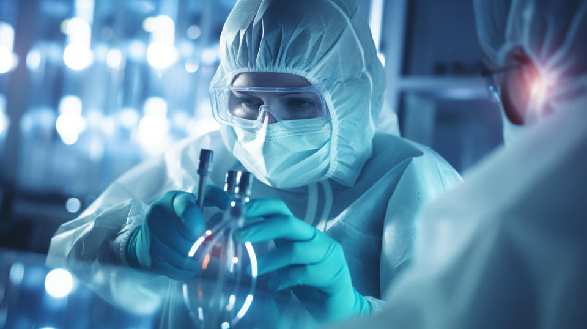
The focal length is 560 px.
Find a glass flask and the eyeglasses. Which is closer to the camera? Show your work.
Glass flask: at (222, 265), depth ~ 59.5 cm
Eyeglasses: at (268, 105), depth ~ 76.3 cm
Compare the depths: 59.5 < 76.3
Answer: glass flask
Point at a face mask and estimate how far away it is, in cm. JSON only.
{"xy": [284, 151], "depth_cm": 78.4}
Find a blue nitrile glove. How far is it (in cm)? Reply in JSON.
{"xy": [304, 261], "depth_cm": 63.0}
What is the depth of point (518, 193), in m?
0.409
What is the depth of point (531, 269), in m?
0.410
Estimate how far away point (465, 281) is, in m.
0.417
